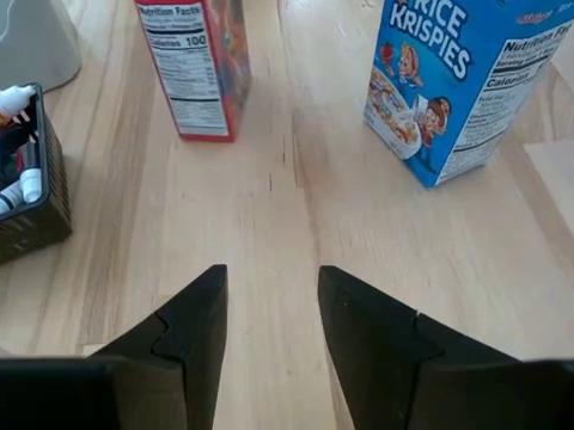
Q: how far to the red cereal box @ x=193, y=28 from gripper tips in each direction
No need to be exact.
A: Left by 4 centimetres, up by 8 centimetres, forward by 13 centimetres.
Q: Where does the white cap @ x=10, y=100 sit, left or right, with respect to the gripper?
A: Left.
Q: How much up or down, in end-effector terms, separates the jaws' aim from the white cap @ x=10, y=100? No need to be exact.
A: Up by 4 centimetres.
Q: Would a 34 centimetres advance of the TCP along its approach vector fall short of the white cap @ x=10, y=100?
A: Nope.
